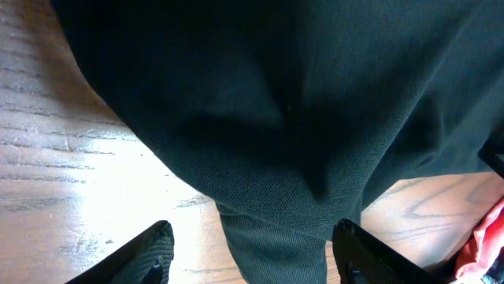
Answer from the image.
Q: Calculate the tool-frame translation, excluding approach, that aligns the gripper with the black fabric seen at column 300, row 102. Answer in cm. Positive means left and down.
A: (-2.2, -3.7)
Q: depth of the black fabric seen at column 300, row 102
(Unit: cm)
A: 11.7
